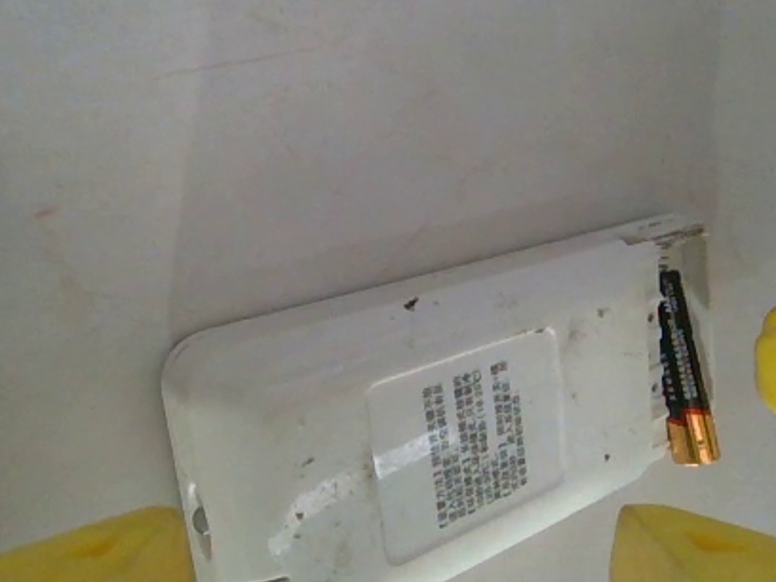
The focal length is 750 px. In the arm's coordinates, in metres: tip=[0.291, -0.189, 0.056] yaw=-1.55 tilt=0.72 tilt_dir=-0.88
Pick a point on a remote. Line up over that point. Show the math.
Remote: at (407, 476)
Where the gripper would land: (321, 498)
Offset right in the picture: about 0.015 m
Offset up in the picture: about 0.001 m
Picture right, in the arm's axes = (cos(yaw), sin(yaw)) = (cos(-1.55), sin(-1.55)) = (0.021, -1.000)
Picture up, in the arm's axes = (-sin(yaw), cos(yaw)) = (1.000, 0.021)
Move = offset right * picture right + offset up * picture up = 0.015 * (0.021, -1.000) + 0.001 * (1.000, 0.021) = (0.001, -0.015) m
New position = tip + move = (0.291, -0.189) + (0.001, -0.015) = (0.292, -0.204) m
Length of the move = sqrt(0.001^2 + (-0.015)^2) = 0.015 m
Lined up to begin with (within 0.02 m)? 0.015 < 0.02, so yes
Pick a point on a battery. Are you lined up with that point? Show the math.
Battery: at (679, 360)
Where the gripper would land: (321, 498)
Offset right in the picture: about 0.087 m
Offset up in the picture: about 0.012 m
Picture right, in the arm's axes = (cos(yaw), sin(yaw)) = (cos(-1.55), sin(-1.55)) = (0.021, -1.000)
Picture up, in the arm's axes = (-sin(yaw), cos(yaw)) = (1.000, 0.021)
Move = offset right * picture right + offset up * picture up = 0.087 * (0.021, -1.000) + 0.012 * (1.000, 0.021) = (0.014, -0.087) m
New position = tip + move = (0.291, -0.189) + (0.014, -0.087) = (0.305, -0.276) m
Length of the move = sqrt(0.014^2 + (-0.087)^2) = 0.088 m
Lined up (within 0.02 m)? 0.088 >= 0.02, so no
